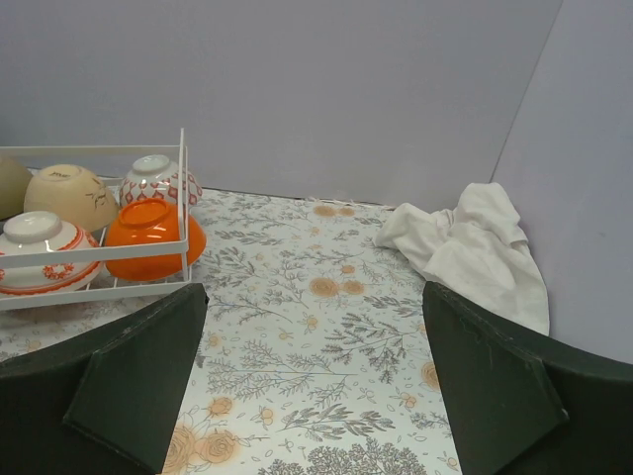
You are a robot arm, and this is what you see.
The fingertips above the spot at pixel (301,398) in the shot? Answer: Yes.
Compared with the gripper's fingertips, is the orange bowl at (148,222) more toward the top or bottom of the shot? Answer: The orange bowl at (148,222) is nearer the top of the shot than the gripper's fingertips.
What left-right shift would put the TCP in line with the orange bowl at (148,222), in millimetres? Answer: From here, 182 millimetres left.
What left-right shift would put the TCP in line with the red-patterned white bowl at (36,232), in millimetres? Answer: From here, 283 millimetres left.
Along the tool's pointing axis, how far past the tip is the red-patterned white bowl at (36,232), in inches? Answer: 6.9 inches more.
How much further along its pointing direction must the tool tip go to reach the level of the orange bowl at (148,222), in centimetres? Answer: Around 20.4 centimetres to go.
